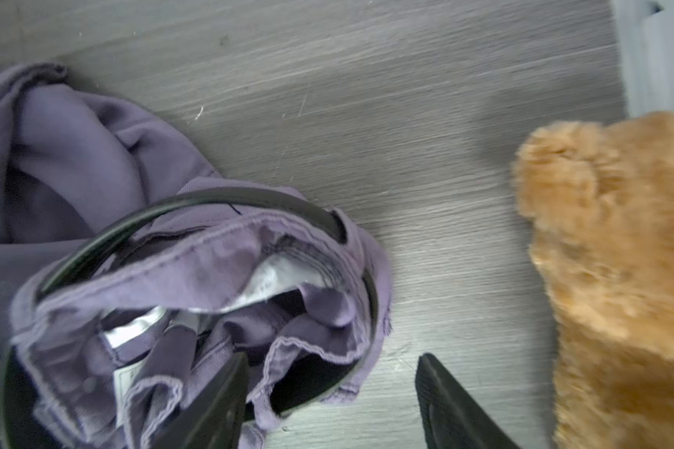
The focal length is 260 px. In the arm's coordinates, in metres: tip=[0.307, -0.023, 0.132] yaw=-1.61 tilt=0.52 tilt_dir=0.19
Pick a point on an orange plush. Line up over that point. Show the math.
Orange plush: at (626, 263)
Where the gripper would land: (358, 289)
Error right in the image ≈ 0.133 m
Error up in the image ≈ 0.030 m
Image right, in the arm's axes = (cos(yaw), sin(yaw)) = (cos(-1.61), sin(-1.61)) = (-0.039, -0.999)
Image up, in the arm's axes = (-sin(yaw), cos(yaw)) = (0.999, -0.039)
Move = error right × image right + error up × image up = 0.133 × (-0.039, -0.999) + 0.030 × (0.999, -0.039) = (0.025, -0.134) m
New position = tip + move = (0.307, -0.023) + (0.025, -0.134) = (0.332, -0.157) m
Length of the move = √(0.025² + (-0.134)²) = 0.136 m
Lined up before the move (within 0.02 m)? 0.136 ≥ 0.02, so no
